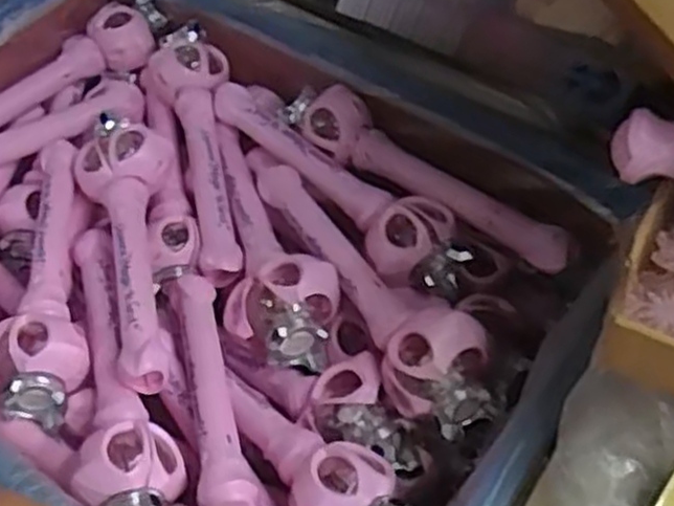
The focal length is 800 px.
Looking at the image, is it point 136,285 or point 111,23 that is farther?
point 111,23

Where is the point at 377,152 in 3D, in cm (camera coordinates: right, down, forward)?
(4.4, -11.5, 93.1)

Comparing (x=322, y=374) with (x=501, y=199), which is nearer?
(x=322, y=374)

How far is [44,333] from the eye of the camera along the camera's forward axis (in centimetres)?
75.2

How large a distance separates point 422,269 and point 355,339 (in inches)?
3.95

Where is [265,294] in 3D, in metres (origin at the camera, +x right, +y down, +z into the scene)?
(-0.073, 0.043, 0.818)

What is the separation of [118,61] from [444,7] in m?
0.411

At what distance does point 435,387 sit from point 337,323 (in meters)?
0.137

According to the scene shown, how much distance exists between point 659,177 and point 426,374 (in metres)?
0.253

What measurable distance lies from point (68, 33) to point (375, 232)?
19.76 inches

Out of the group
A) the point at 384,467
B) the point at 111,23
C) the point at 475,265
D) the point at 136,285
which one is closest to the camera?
the point at 384,467

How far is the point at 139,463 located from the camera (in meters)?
0.687

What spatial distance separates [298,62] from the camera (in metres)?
0.973

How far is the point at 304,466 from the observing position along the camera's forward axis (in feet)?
2.342

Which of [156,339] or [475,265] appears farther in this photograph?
[475,265]

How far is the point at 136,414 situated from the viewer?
718mm

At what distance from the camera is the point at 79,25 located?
1031 millimetres

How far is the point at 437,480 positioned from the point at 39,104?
65.7 cm

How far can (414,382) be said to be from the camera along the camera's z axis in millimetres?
764

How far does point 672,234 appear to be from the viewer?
0.599 m

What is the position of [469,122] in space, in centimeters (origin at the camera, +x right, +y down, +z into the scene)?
(14.5, -14.6, 92.4)

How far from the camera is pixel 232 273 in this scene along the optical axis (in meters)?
0.861

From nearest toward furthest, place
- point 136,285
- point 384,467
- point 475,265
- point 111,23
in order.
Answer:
point 384,467, point 136,285, point 475,265, point 111,23
